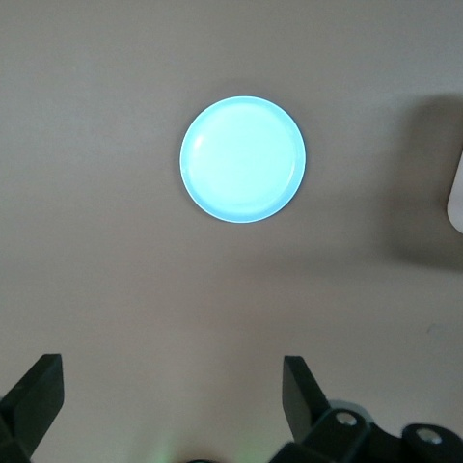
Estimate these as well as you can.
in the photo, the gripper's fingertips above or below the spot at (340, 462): above
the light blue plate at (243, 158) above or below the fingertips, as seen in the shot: above
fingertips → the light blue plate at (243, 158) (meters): 0.449
